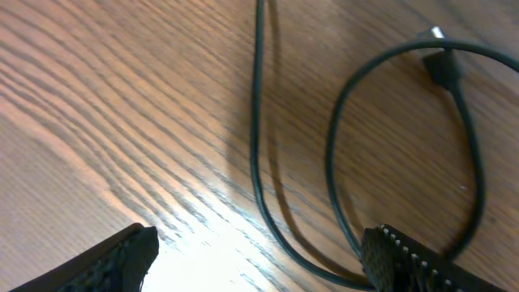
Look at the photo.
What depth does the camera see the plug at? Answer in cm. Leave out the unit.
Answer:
14.8
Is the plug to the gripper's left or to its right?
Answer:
right
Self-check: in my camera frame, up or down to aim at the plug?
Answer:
up
